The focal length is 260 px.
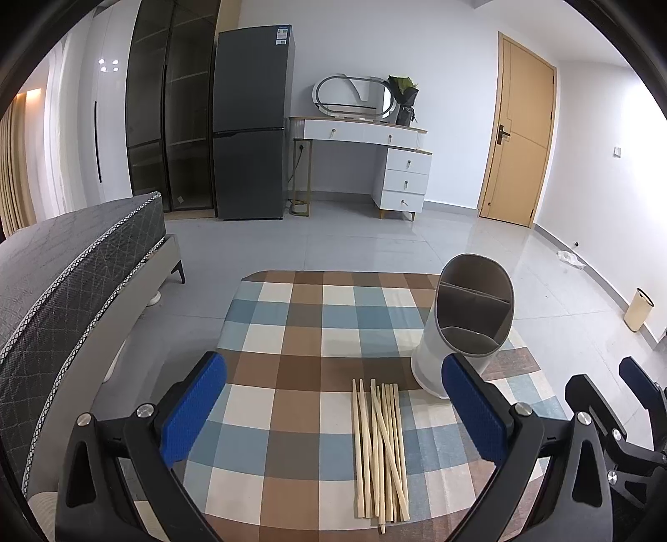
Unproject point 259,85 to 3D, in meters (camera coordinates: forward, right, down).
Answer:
(1.180, -0.447, -1.222)

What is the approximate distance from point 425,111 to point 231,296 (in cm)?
209.3

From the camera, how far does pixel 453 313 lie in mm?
314

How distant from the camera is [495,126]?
5.796 ft

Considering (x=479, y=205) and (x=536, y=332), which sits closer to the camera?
(x=536, y=332)

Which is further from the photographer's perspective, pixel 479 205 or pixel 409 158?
pixel 479 205

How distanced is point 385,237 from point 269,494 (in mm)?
1578

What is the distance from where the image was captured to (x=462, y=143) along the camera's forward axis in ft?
6.242

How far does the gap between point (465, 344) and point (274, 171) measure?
62.85 inches

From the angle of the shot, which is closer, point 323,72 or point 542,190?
point 323,72

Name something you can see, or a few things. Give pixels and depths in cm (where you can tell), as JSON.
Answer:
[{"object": "white vanity desk", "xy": [406, 161], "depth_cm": 159.5}, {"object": "cream bin", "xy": [638, 309]}, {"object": "fridge", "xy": [250, 125], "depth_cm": 133.5}, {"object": "wooden door", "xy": [521, 134], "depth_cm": 177.9}, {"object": "checkered tablecloth", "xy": [292, 334], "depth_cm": 41.9}, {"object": "bed", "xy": [63, 284]}]

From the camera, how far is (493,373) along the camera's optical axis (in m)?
0.358

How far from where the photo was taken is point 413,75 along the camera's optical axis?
1539 millimetres

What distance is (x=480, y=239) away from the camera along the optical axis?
180.8 cm

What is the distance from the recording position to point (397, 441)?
271mm

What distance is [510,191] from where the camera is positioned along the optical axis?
216.6cm

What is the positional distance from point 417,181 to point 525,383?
1660mm

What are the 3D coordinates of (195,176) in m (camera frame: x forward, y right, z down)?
(1.568, -1.001, -0.789)
